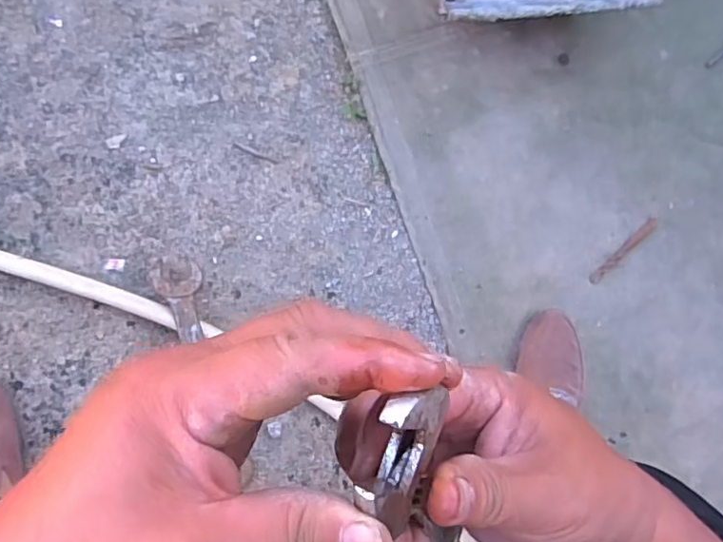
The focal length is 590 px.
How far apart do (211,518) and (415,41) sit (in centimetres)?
73.2

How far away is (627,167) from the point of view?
0.825m

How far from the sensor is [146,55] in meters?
0.717

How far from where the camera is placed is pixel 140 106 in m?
0.711

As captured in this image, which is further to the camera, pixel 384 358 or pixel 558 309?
pixel 558 309

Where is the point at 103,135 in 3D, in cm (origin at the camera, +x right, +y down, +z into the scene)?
(-29.8, -15.4, 69.7)

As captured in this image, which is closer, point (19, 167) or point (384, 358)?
point (384, 358)

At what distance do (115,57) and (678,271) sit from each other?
789 mm

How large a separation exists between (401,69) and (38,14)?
0.425m

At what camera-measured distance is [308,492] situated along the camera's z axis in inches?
7.01

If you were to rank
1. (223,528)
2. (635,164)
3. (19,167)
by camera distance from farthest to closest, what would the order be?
(635,164) > (19,167) > (223,528)

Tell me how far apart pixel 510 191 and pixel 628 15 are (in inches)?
12.90

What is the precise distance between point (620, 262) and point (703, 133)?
234 millimetres

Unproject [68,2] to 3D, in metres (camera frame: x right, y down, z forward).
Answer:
(-0.332, -0.301, 0.698)

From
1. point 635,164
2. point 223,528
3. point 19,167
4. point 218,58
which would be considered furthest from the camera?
point 635,164

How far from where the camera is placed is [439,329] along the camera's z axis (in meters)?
0.760

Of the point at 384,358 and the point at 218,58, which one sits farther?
the point at 218,58

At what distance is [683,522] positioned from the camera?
0.243m

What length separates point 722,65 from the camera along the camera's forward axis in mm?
900

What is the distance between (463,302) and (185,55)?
1.489ft

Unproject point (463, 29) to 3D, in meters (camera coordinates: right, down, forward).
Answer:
(0.130, -0.305, 0.788)

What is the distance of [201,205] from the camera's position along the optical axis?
716mm

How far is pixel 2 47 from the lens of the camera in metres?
0.674
